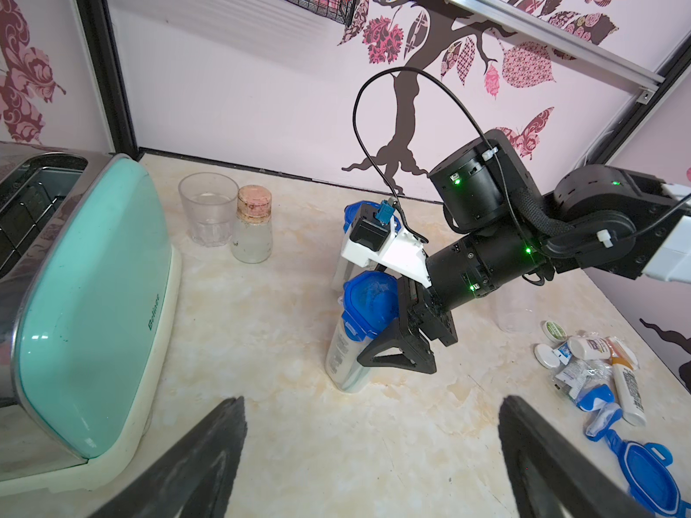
Q1. How far do the fingertips need to slide left or right to match up with the blue lid near column 370, row 299?
A1. 0.002 m to the right

Q2. What's the remaining forward stroke to the blue lid near column 370, row 299?
A) 0.101 m B) 0.201 m
A2. B

